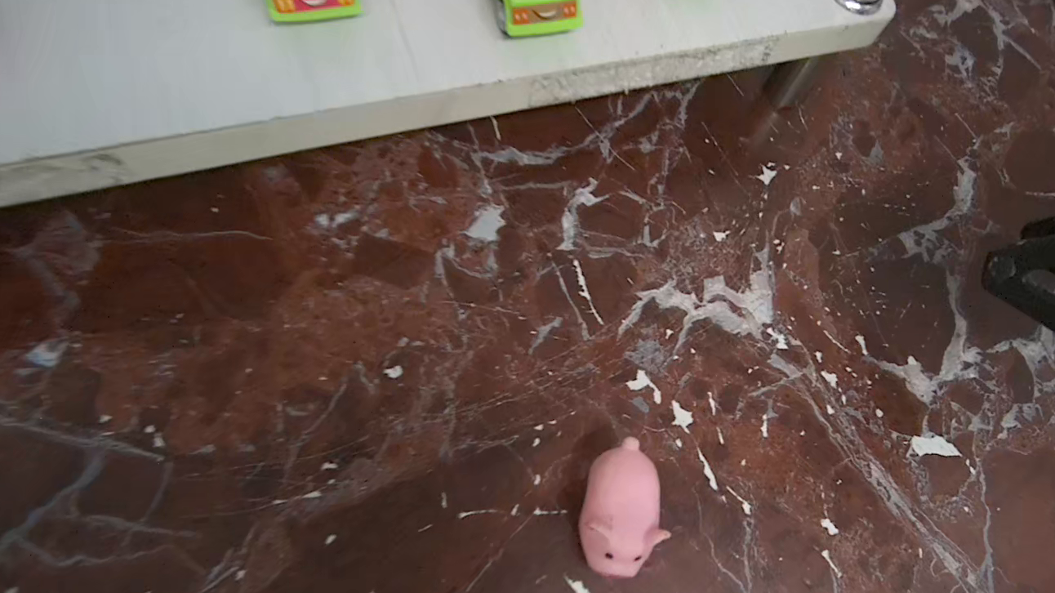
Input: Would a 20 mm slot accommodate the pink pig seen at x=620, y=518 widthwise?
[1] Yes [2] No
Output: [2]
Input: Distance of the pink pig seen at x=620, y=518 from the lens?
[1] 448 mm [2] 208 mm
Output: [2]
